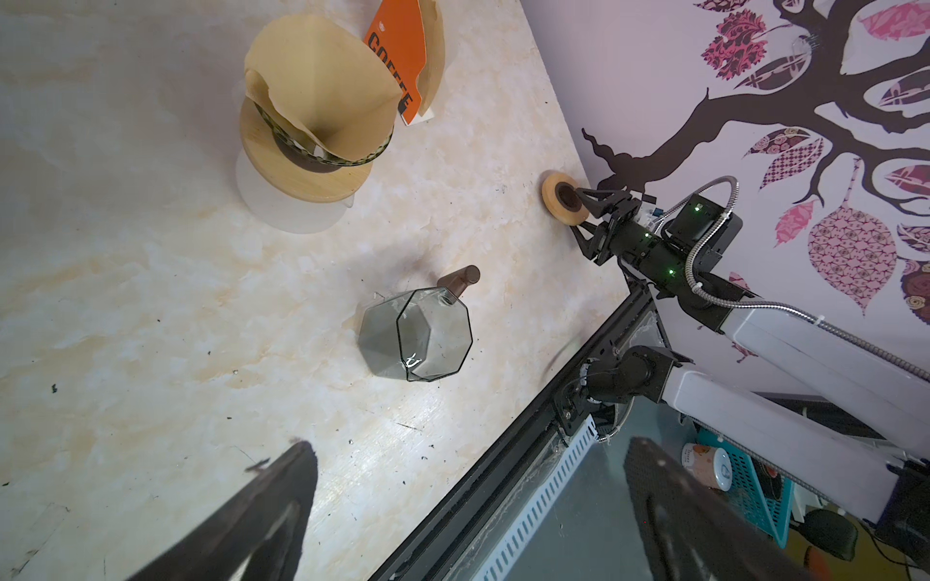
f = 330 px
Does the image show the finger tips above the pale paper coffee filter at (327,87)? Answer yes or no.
No.
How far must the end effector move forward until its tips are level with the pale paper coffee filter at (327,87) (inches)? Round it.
9 in.
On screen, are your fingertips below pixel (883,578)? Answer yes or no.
No.
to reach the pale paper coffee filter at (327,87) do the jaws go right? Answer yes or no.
No.
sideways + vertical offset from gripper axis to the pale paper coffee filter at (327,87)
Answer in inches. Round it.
Left by 4 in, up by 4 in.
